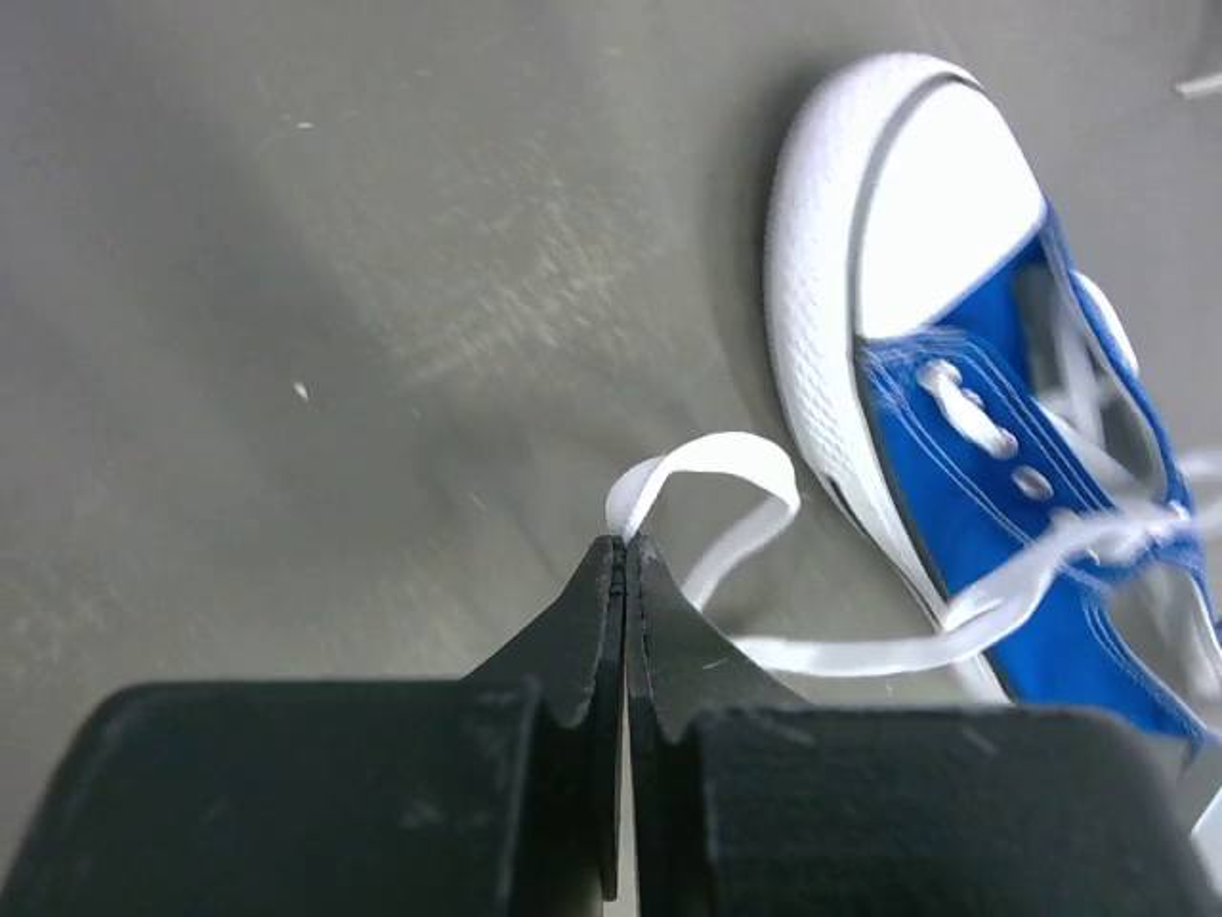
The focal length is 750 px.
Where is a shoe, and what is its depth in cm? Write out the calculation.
Pixel: (991, 442)
Edges: (836, 504), (1131, 350)
Size in the image = √((1131 − 836)² + (504 − 350)²) = 333 px
Physical size ≈ 9.0 cm
Depth = focal length × physical size / size in the image = 750 × 9.0 / 333 = 20.3 cm
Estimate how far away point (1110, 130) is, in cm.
27.5
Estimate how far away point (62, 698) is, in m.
0.143
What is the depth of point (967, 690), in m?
0.295
